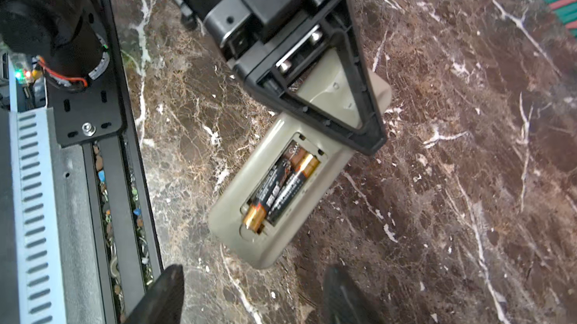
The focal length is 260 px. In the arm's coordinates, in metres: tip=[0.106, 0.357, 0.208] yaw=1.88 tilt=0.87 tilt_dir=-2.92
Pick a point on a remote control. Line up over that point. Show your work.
Remote control: pixel (300, 214)
Spot straight below the gripper: (230, 258)
Error right in the image ~ 0.037 m
Error up in the image ~ 0.026 m
Image right, in the arm's axes = (cos(yaw), sin(yaw)) = (cos(1.88), sin(1.88)) = (-0.304, 0.953)
Image up, in the arm's axes = (-sin(yaw), cos(yaw)) = (-0.953, -0.304)
Move = error right * image right + error up * image up = 0.037 * (-0.304, 0.953) + 0.026 * (-0.953, -0.304) = (-0.036, 0.027) m
New position = tip + move = (0.106, 0.357) + (-0.036, 0.027) = (0.070, 0.384) m
Length of the move = sqrt((-0.036)**2 + 0.027**2) = 0.045 m
Lined up before moving (within 0.02 m)? 0.045 >= 0.02, so no
